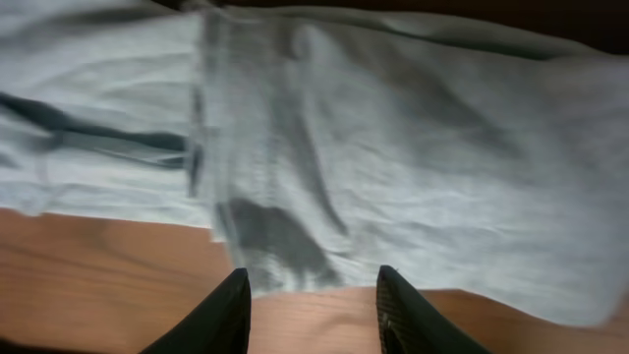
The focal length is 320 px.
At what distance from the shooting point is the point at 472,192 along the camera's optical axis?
0.161 metres

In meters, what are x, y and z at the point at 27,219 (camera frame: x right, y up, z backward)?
(-0.195, -0.030, -0.216)

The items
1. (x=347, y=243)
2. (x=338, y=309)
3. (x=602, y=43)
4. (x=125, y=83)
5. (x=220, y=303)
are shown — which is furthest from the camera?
(x=338, y=309)

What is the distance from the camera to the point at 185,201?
0.187m

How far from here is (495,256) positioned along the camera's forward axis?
18.5 cm

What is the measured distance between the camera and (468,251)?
185 mm

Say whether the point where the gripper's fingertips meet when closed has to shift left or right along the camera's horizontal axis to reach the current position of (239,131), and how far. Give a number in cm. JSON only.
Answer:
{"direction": "left", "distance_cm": 3.6}

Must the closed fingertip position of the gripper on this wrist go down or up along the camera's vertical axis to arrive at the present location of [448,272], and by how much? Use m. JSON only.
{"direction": "down", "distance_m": 0.026}

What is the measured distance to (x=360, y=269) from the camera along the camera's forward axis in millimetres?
200

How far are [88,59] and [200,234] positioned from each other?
0.371 ft

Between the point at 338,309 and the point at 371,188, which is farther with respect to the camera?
the point at 338,309

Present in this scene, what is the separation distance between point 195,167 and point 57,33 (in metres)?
0.084

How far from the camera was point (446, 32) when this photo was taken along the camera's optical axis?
0.413 ft

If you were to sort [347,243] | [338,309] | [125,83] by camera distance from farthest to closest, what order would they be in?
[338,309], [347,243], [125,83]

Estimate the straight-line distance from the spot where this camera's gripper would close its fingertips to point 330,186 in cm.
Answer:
8.1

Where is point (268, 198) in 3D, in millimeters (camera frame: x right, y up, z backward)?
(-23, -12, -174)

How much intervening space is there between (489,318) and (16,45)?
31.1cm

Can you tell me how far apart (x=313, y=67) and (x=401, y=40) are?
3.8 cm

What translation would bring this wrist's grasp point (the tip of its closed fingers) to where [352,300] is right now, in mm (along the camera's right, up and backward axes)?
(29, -52, -128)

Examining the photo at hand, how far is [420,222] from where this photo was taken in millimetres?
176

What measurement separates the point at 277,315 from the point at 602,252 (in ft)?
0.681

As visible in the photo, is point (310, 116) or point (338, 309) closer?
point (310, 116)

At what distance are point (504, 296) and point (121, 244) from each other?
0.844ft

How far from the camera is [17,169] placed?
0.170 m

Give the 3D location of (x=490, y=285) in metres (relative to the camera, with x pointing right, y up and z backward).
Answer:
(0.113, -0.069, -0.200)

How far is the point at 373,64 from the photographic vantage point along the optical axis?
0.137 m

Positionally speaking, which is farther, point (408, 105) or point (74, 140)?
point (74, 140)
